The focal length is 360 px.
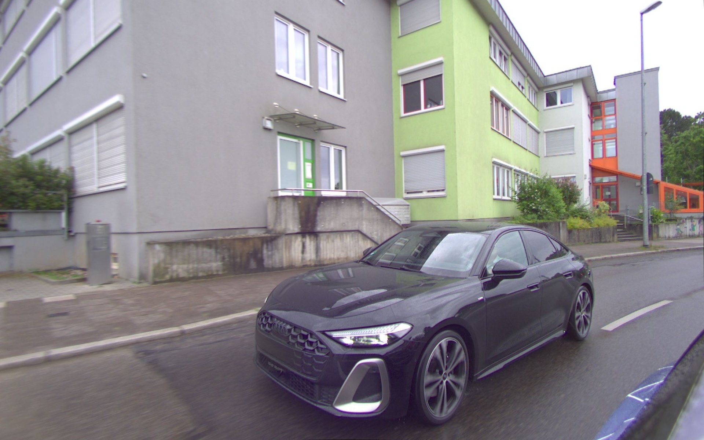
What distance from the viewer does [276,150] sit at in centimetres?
999

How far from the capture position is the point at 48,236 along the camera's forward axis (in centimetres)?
916

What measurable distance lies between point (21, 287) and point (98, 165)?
9.89 ft

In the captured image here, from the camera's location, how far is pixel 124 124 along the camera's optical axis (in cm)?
738

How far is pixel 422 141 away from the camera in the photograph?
1425cm

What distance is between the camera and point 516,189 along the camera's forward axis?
2002 centimetres

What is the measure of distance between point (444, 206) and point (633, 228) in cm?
1569

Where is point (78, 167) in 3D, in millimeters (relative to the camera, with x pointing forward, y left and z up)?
(9415, 6948, 1205)

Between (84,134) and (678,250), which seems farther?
(678,250)

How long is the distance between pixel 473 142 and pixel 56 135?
14.0 meters

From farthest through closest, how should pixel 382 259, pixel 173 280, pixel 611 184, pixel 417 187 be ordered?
pixel 611 184 → pixel 417 187 → pixel 173 280 → pixel 382 259

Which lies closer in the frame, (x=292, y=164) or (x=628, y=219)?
(x=292, y=164)

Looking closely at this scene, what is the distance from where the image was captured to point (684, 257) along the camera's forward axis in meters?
13.3

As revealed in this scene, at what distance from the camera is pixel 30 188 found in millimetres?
8724

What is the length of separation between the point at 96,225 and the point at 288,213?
13.0 ft

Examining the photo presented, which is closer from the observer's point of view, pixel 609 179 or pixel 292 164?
pixel 292 164

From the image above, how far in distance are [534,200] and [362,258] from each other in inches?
603

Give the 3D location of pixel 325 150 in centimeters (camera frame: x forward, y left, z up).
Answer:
(1347, 83, 233)

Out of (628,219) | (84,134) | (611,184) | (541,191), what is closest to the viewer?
(84,134)

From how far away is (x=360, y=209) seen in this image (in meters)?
10.5

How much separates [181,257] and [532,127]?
934 inches

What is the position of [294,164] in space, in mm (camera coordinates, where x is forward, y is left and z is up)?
(10694, 1564, 1452)

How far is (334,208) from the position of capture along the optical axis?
32.7 ft
